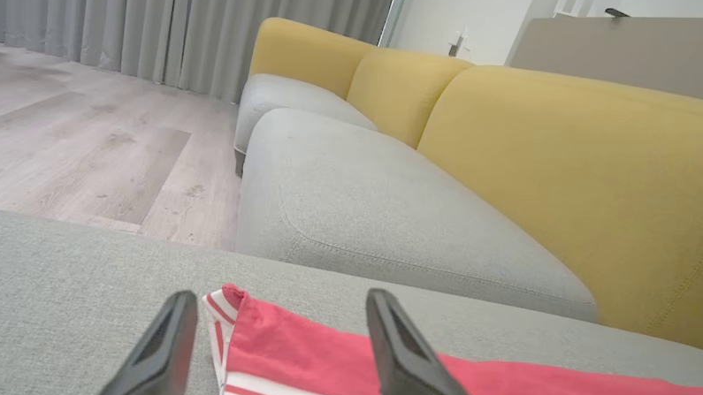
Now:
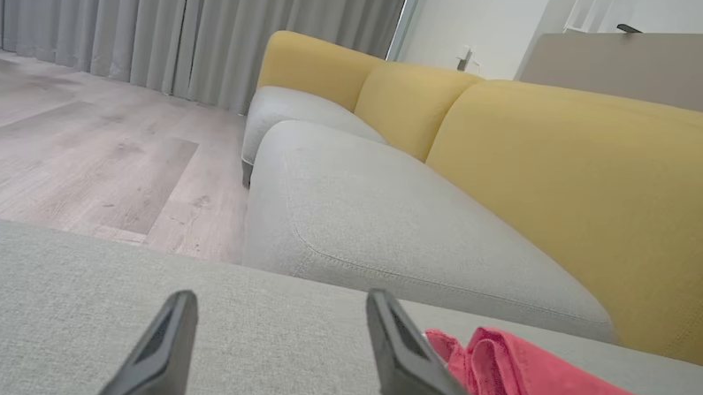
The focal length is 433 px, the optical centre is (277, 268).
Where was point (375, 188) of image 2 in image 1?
[364, 175]
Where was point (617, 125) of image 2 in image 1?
[602, 110]
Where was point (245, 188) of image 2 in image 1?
[238, 177]
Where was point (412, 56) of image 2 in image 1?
[404, 42]
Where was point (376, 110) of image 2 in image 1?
[368, 97]
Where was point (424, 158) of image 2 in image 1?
[415, 144]
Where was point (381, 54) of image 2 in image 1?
[373, 39]
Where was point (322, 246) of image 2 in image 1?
[311, 232]
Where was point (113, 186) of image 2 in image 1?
[106, 176]
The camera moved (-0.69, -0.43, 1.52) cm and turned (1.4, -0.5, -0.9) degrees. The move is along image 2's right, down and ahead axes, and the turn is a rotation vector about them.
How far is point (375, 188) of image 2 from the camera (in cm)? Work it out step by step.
Same point in image 1: (364, 175)
Lens distortion: small
Without the rotation = (364, 175) rotated by (-1.4, 0.5, 0.9) degrees = (369, 187)
Parallax in x = 369 - 375 = -6 px, too small to triangulate
Estimated depth ≈ 82.0 cm
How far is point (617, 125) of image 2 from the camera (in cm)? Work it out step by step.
Same point in image 1: (602, 110)
Lens distortion: too large to triangulate
Estimated depth ≈ 82.0 cm
